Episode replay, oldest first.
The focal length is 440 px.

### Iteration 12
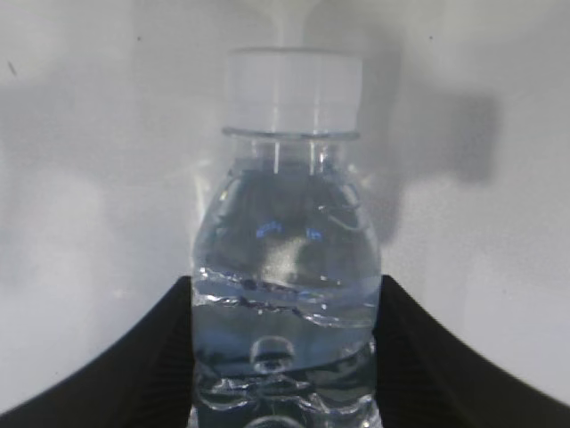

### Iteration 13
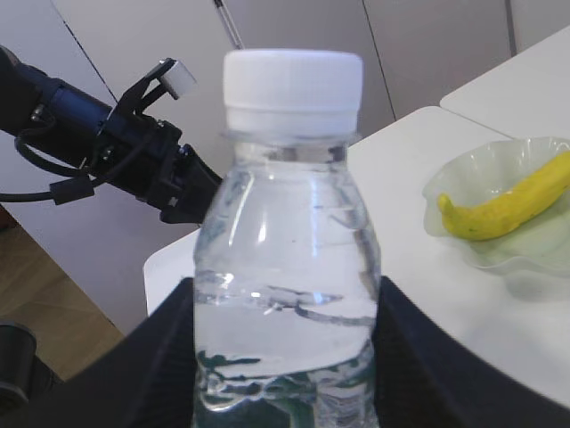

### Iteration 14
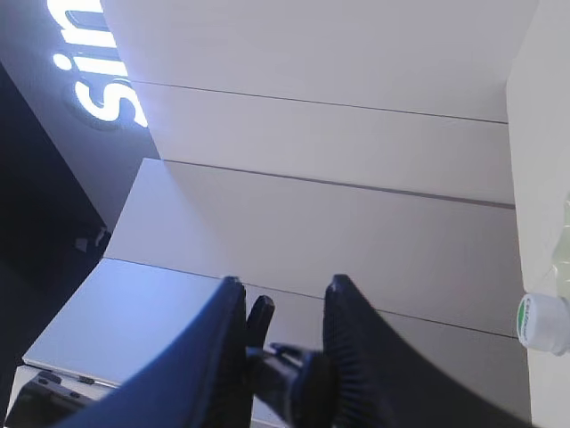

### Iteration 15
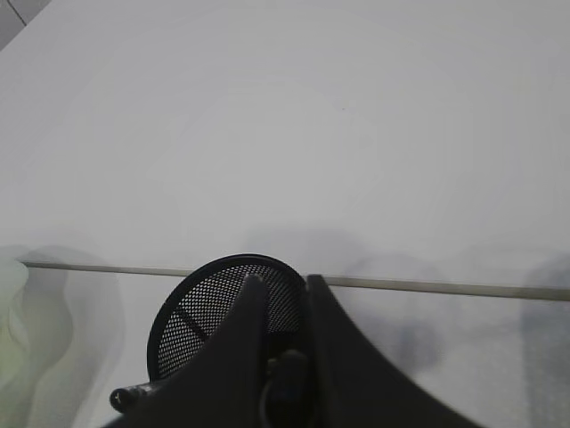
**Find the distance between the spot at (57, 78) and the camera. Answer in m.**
0.679

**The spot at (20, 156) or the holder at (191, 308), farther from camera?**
spot at (20, 156)

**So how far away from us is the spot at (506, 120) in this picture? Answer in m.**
0.382

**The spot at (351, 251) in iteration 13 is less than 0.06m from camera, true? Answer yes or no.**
No.

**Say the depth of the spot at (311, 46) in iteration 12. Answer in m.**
0.129

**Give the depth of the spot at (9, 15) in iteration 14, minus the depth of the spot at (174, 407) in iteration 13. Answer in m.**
2.213

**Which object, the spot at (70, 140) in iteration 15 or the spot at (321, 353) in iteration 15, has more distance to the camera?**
spot at (70, 140) in iteration 15

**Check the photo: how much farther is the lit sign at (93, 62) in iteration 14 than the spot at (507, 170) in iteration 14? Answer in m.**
1.021

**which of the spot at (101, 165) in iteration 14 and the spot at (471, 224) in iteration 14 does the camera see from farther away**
spot at (101, 165) in iteration 14

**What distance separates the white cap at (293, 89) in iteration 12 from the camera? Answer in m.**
0.130

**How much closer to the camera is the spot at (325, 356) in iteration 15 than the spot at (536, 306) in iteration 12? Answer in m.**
0.069

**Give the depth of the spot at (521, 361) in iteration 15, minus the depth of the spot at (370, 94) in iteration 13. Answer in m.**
-1.587

